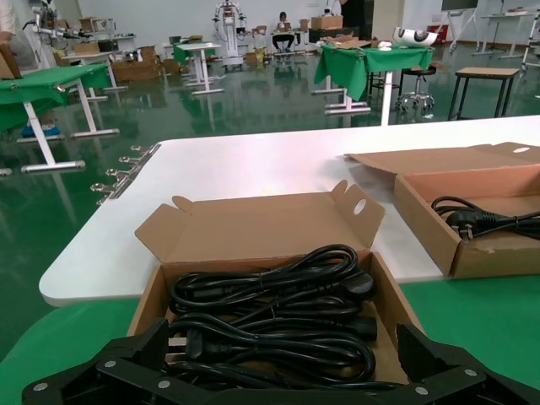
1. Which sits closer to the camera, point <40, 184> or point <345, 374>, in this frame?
point <345, 374>
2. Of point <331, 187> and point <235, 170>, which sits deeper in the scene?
I'd go with point <235, 170>.
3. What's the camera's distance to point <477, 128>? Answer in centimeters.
Depth: 75 cm.
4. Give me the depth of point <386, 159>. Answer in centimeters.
The depth is 57 cm.
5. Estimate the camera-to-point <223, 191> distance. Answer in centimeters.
Roughly 59 cm.
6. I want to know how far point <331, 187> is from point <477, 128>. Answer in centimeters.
That's roughly 43 cm.
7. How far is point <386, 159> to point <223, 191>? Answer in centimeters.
approx 29 cm
